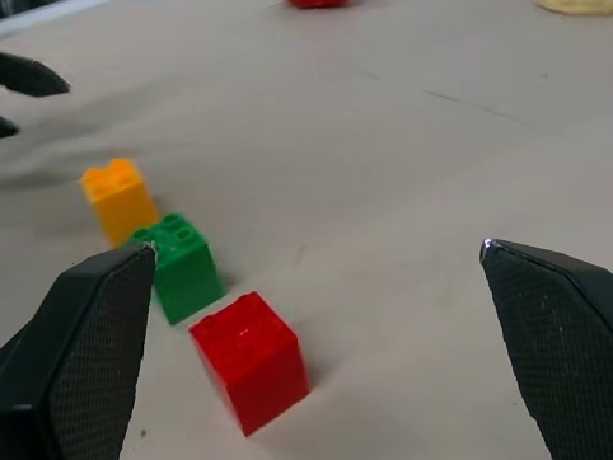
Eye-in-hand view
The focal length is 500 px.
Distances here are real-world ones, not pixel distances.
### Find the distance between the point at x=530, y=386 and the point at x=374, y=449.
4.1 inches.

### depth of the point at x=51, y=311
2.6 inches.

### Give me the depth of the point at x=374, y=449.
7.0 inches.

